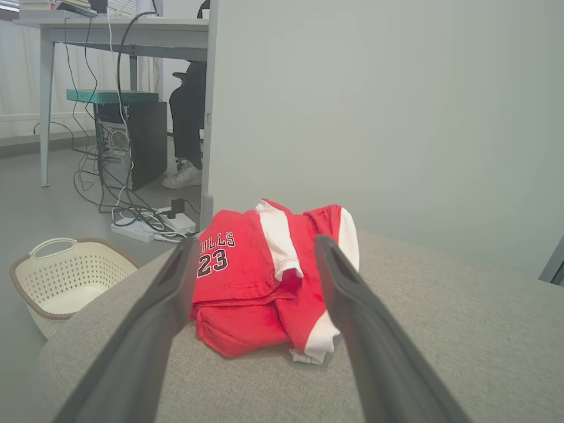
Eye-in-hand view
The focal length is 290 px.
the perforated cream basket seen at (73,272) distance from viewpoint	76.0 cm
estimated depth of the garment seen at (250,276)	29.5 cm
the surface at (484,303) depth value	36.6 cm
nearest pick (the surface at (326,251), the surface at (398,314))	the surface at (326,251)
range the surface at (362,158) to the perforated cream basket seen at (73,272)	83.7 cm
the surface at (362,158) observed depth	75.2 cm
